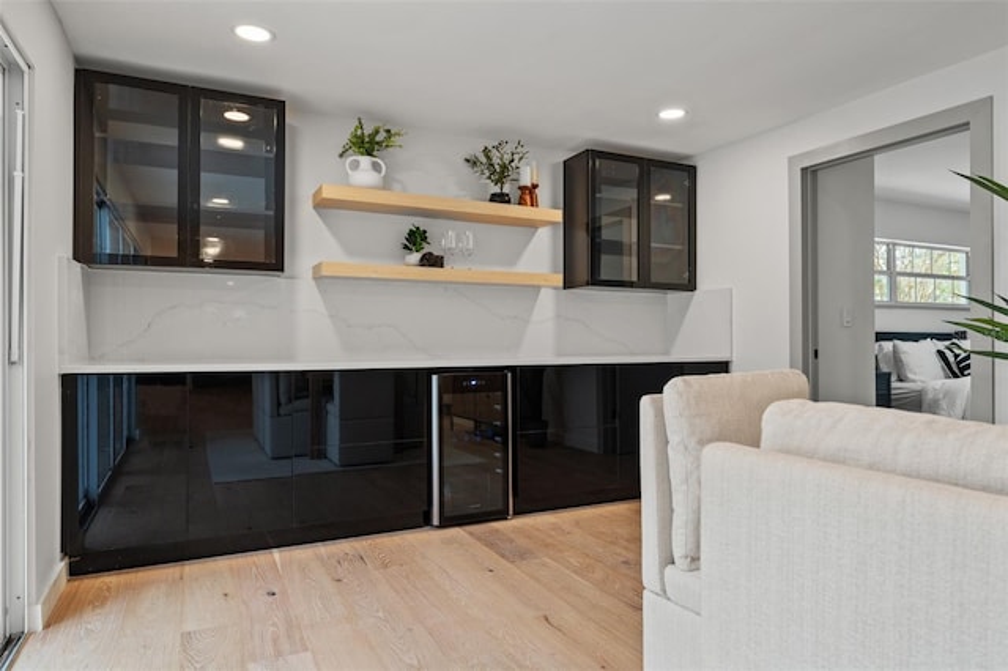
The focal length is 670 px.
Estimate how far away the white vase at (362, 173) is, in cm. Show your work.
Endpoints: (344, 169), (386, 169)
Physical span ≈ 22.9 cm
Apparent span = 386 - 344 = 42 px
Distance from the camera = focal length × physical span / apparent span = 670 × 22.9 / 42 = 365.3 cm
